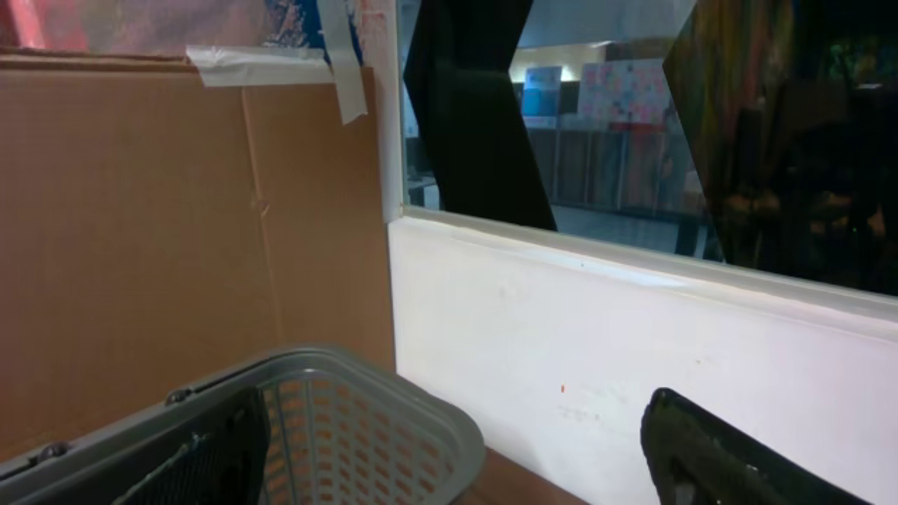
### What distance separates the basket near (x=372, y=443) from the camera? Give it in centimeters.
50.0 cm

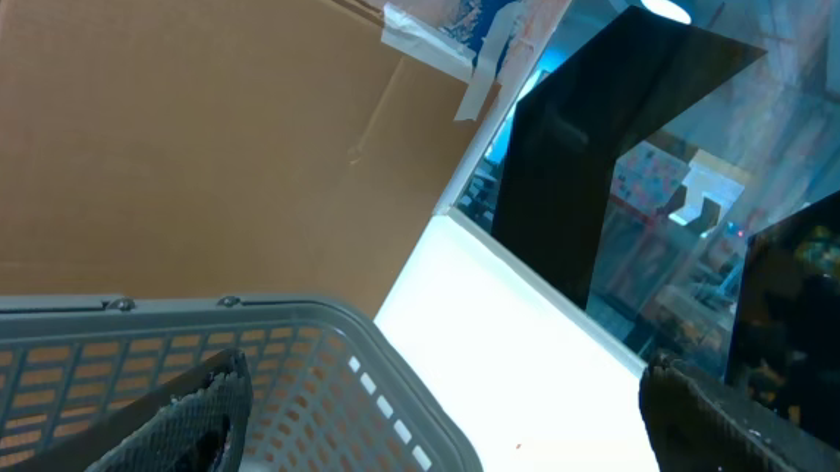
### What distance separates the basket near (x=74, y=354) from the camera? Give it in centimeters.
39.6 cm

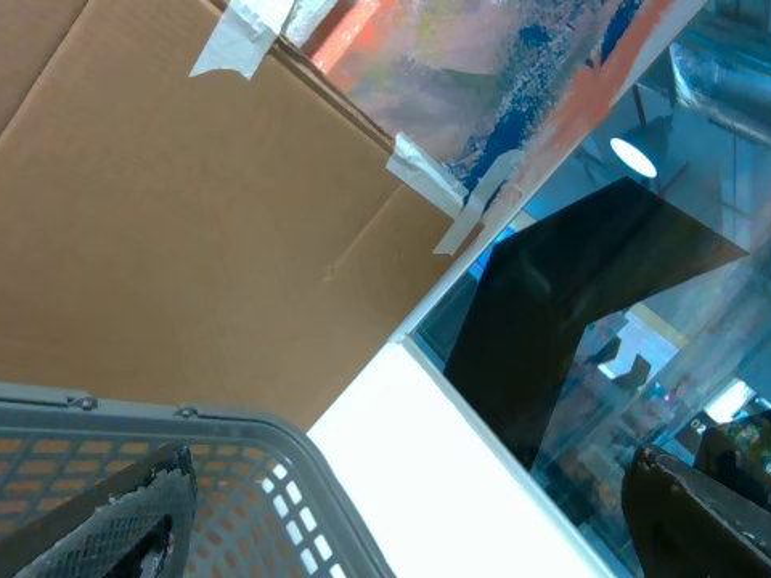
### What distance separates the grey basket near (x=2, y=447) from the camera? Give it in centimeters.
38.9 cm

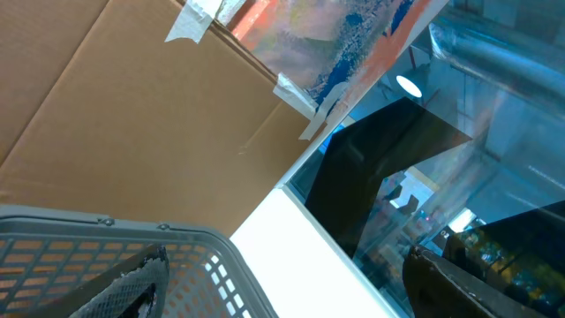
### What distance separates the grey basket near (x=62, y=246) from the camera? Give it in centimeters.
39.0 cm

